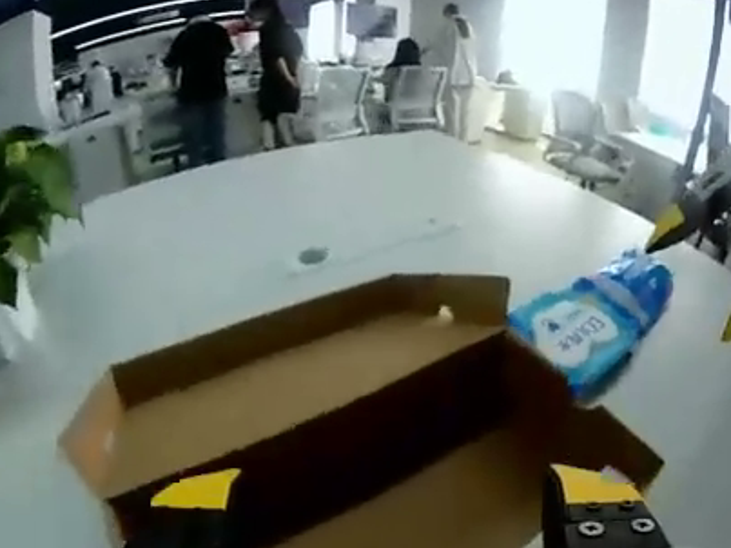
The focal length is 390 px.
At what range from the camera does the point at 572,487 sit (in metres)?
0.082

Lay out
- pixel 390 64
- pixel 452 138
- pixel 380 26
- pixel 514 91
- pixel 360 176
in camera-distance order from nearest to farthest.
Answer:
1. pixel 360 176
2. pixel 452 138
3. pixel 390 64
4. pixel 380 26
5. pixel 514 91

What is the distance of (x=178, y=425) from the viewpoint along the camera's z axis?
0.740 feet

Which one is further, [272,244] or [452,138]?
[452,138]

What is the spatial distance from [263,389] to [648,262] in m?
0.479

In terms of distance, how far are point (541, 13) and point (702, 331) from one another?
17.680ft

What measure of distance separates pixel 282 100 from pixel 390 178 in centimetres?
211.0

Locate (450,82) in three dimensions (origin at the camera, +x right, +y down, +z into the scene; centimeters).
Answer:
(76.1, -181.5, 322.7)

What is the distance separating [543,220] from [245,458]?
62.8cm

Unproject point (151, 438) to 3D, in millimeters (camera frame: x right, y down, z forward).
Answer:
(-147, 106, 211)

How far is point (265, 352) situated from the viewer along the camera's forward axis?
1.113 feet

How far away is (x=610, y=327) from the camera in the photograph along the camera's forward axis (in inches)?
13.40

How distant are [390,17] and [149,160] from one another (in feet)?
8.408

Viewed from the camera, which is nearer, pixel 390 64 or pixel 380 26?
pixel 390 64

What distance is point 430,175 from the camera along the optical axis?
2.695 ft

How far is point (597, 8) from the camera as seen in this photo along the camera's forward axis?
3264mm

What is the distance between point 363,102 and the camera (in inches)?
105.04

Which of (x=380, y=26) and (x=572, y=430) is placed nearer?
(x=572, y=430)

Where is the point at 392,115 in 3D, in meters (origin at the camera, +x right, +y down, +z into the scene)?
(0.199, -1.282, 2.902)

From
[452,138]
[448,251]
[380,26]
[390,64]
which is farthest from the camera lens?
[380,26]

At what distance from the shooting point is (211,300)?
44.1 centimetres

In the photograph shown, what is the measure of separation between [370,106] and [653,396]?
9.658 feet

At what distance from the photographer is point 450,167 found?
2.854ft
